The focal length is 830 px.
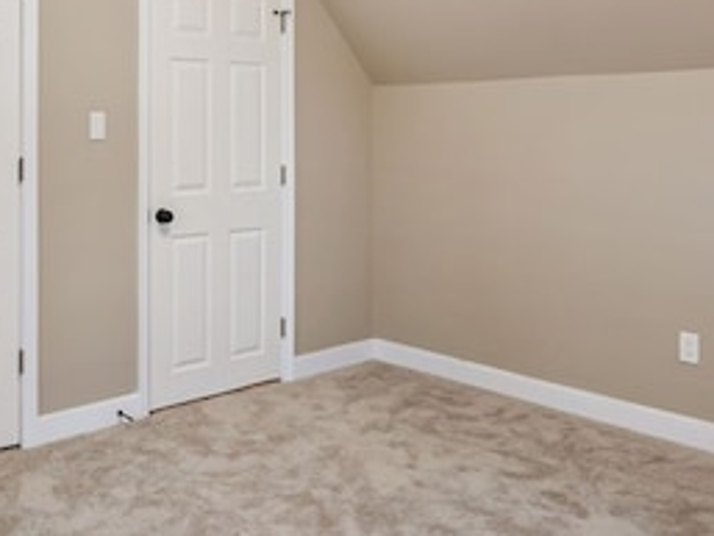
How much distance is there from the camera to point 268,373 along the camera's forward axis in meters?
4.22

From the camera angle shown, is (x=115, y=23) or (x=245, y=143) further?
(x=245, y=143)

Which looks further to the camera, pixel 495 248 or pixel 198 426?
pixel 495 248

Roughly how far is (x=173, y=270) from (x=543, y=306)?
1.73 metres

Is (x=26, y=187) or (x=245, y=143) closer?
(x=26, y=187)

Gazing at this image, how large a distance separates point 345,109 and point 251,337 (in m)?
1.34

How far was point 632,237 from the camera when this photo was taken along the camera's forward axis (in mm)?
3809

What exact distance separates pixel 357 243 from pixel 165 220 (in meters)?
1.31

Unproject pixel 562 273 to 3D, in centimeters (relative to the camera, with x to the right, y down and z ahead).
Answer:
(91, 1, 403)

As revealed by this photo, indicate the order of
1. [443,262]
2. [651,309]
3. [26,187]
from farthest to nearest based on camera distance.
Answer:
[443,262], [651,309], [26,187]

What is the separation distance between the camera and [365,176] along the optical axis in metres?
4.66

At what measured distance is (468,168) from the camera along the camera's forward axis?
4.30 m

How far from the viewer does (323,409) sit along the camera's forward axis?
3913mm

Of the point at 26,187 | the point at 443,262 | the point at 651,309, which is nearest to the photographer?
the point at 26,187

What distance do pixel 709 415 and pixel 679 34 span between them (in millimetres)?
1519

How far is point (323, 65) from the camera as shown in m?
4.32

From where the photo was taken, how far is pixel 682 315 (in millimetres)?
3704

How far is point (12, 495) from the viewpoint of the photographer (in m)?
2.84

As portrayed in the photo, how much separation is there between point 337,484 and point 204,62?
76.3 inches

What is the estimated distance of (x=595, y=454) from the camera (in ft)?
11.6

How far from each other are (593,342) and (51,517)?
7.97 ft

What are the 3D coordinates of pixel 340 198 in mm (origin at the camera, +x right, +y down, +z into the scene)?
(-106, -386, 4527)

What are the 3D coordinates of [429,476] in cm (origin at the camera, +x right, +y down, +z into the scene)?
(24, 74, 322)
